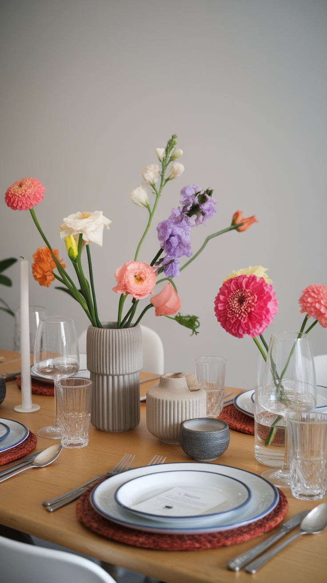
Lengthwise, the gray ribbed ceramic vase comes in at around 0.2 metres.
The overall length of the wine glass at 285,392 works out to 0.2 metres.
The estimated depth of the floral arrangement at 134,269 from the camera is 1.4 metres.
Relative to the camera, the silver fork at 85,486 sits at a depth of 1.2 metres.
